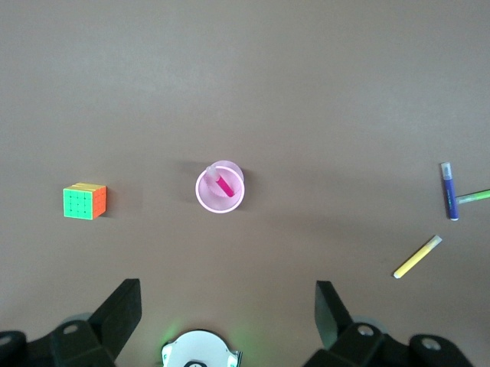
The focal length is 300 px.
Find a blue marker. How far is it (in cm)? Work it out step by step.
Location: (446, 166)
Edge pixels: (445, 162), (454, 220)
Size in pixels = √((454 - 445)² + (220 - 162)²) = 59 px
Actual size ≈ 13.0 cm
Distance = focal length × actual size / size in pixels = 300 × 13.0 / 59 = 66.1 cm
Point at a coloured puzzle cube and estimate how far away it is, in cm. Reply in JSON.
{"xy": [84, 199], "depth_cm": 59.3}
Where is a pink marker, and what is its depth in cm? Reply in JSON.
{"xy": [211, 171], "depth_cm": 60.4}
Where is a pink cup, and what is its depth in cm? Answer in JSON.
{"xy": [211, 196], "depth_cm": 59.9}
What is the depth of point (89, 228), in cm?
67.2
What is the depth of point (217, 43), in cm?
58.0
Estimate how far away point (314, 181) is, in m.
0.637
